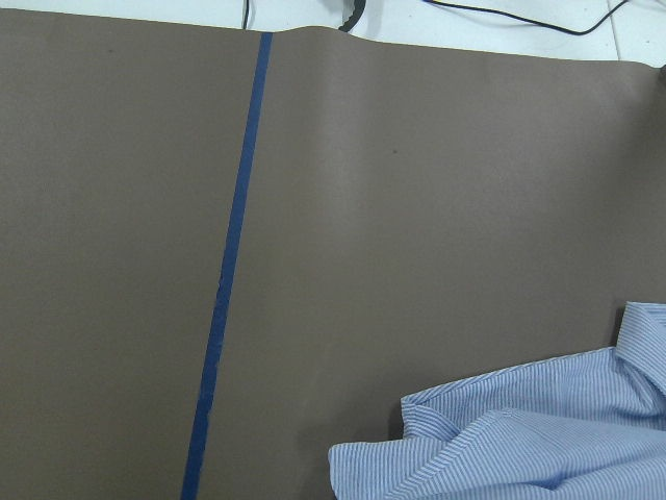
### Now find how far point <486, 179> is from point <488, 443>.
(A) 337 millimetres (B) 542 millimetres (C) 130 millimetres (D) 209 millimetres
(D)

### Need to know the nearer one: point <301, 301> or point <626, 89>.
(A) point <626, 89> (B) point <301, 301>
(B)

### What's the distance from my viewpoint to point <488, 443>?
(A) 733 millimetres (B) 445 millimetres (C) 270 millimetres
(C)

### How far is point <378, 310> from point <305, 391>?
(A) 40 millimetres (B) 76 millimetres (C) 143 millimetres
(B)

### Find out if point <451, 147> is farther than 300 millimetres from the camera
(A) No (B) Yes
(B)

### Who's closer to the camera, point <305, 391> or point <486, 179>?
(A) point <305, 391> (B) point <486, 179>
(A)

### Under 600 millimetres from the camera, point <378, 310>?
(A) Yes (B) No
(A)

